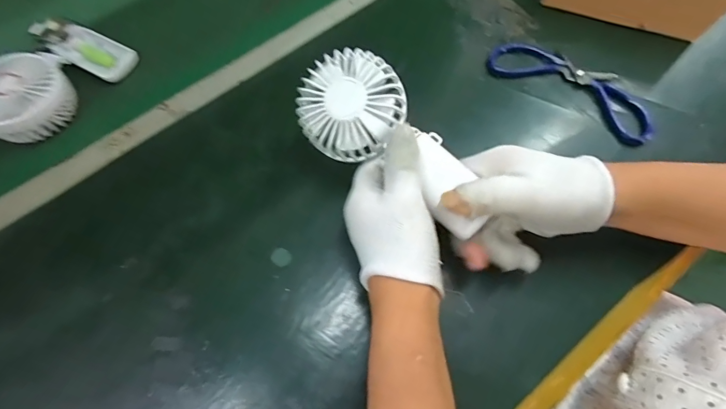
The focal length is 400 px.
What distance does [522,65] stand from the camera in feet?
1.436

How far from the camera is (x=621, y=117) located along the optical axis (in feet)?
1.380

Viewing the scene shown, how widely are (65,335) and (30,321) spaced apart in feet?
0.101

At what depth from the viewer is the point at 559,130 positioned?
0.420 meters

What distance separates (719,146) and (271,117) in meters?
0.437

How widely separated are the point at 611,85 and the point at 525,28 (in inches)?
4.27

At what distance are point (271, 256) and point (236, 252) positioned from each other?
0.031m

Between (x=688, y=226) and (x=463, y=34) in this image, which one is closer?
(x=688, y=226)

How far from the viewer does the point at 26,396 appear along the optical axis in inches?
11.56

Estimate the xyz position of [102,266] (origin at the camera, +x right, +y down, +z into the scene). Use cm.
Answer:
(-22.6, 5.4, 33.4)

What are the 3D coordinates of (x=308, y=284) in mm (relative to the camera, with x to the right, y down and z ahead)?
(-48, 69, 341)

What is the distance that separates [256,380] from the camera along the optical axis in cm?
30.8

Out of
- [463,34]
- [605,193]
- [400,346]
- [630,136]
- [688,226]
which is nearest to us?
[400,346]

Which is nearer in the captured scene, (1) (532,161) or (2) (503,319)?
(1) (532,161)

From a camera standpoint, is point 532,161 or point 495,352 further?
point 495,352

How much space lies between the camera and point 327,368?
316 mm

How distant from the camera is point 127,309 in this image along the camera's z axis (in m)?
0.322

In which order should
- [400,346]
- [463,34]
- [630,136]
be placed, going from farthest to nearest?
[463,34]
[630,136]
[400,346]

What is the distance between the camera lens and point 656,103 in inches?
17.07

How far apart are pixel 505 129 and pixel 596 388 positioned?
0.805 feet

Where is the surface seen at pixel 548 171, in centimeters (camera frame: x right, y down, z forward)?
(13.1, -2.3, 29.6)

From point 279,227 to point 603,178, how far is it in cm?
25.5

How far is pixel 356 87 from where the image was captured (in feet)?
1.034
